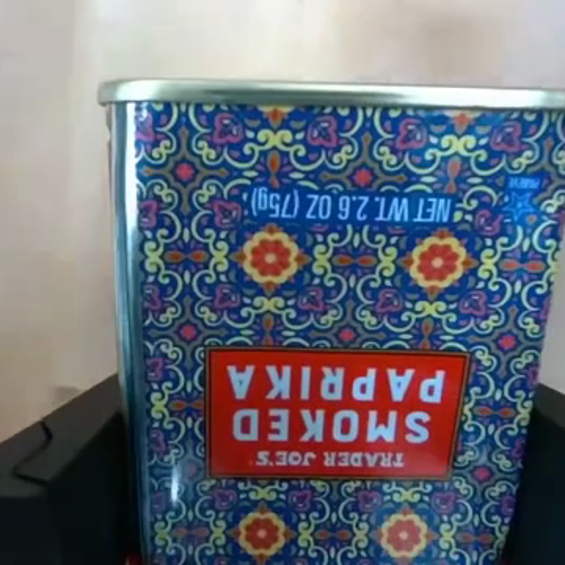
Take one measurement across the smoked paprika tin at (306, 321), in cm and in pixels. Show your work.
Physical span ≈ 5.8 cm
Opposite edges: (118, 321), (545, 321)
Span in the image = 545 - 118 = 427 px
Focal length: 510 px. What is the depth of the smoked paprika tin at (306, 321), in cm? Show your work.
Distance = focal length * physical span / span in the image = 510 * 5.8 / 427 = 6.9 cm
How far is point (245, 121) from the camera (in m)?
0.06
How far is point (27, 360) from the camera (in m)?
0.12
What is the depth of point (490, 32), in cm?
10.6
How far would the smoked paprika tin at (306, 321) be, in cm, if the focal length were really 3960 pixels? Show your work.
Distance = focal length * physical span / span in the image = 3960 * 5.8 / 427 = 53.8 cm
